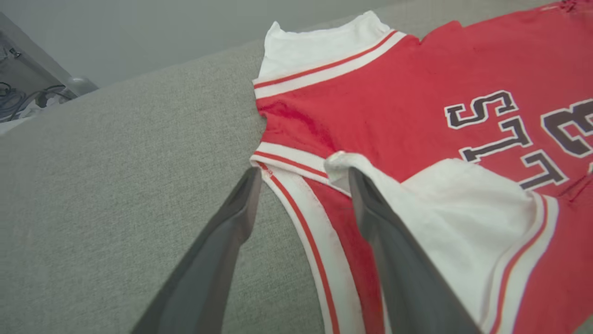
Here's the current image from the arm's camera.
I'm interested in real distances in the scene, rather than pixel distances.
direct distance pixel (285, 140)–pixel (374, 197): 9.9 cm
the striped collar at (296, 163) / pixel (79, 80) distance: 54.7 cm
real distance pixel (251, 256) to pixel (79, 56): 52.9 cm
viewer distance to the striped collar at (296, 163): 16.5 cm
